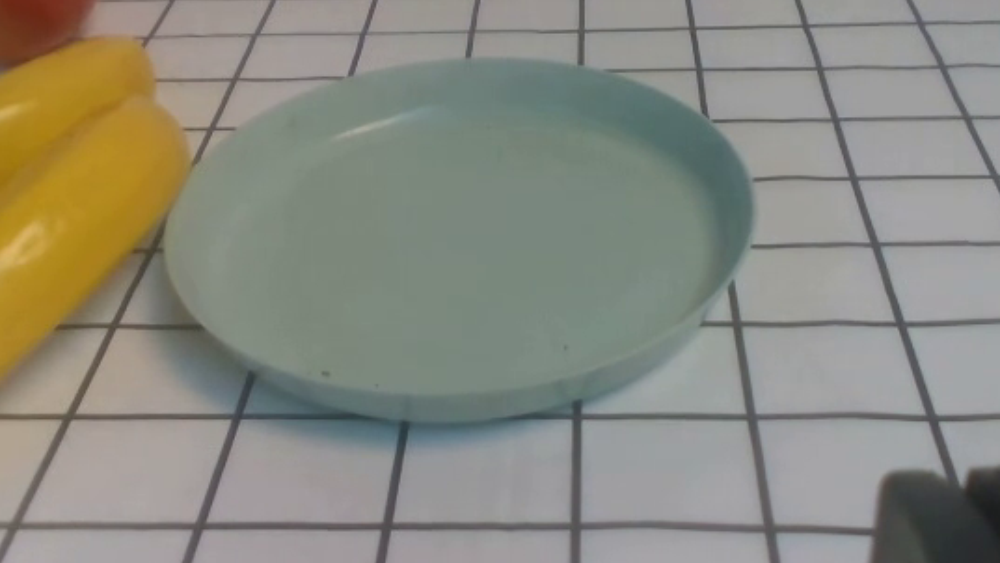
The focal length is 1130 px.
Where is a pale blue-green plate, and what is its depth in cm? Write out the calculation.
Location: (460, 232)
Endpoints: (162, 241), (749, 241)
Size in pixels = 749 - 162 = 587 px
Real size ≈ 18.9 cm
Distance = focal length * real size / size in pixels = 1130 * 18.9 / 587 = 36.4 cm
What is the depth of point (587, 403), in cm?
33.3
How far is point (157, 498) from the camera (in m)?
0.312
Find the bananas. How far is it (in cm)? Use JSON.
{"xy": [34, 194], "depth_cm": 33.7}
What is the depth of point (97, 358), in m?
0.357
